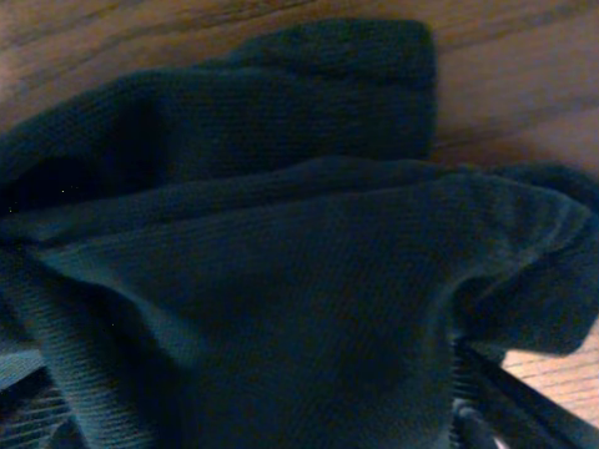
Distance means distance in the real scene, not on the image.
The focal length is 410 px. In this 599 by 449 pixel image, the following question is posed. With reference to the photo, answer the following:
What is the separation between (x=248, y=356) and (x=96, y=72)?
0.182 ft

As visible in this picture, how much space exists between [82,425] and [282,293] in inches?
1.48

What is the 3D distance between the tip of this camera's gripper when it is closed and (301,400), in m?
0.033

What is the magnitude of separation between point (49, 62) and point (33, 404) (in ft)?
0.190

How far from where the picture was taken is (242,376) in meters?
0.064

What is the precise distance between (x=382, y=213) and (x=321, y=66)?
1.01 inches

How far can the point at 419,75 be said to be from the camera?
68 millimetres

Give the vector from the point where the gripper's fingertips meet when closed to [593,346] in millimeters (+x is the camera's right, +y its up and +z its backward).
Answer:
(75, 6, -4)

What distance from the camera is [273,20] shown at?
0.066 m

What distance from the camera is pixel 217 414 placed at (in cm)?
6.4

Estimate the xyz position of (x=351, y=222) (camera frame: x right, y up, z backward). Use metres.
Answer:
(0.008, 0.000, -0.063)

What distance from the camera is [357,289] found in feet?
0.206

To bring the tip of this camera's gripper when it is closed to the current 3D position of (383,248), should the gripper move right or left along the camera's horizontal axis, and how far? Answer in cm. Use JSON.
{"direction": "right", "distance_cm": 1.9}

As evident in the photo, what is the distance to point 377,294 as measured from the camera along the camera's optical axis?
0.063m

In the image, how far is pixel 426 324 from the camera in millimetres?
65

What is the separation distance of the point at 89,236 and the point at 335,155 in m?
0.042

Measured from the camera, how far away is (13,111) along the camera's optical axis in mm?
72

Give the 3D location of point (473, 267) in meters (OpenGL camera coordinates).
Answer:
(0.027, -0.007, -0.066)

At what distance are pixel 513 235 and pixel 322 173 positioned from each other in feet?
0.107

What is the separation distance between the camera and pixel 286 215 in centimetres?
6.2

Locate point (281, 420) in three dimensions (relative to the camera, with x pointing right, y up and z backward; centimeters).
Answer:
(-0.3, -3.1, -6.3)
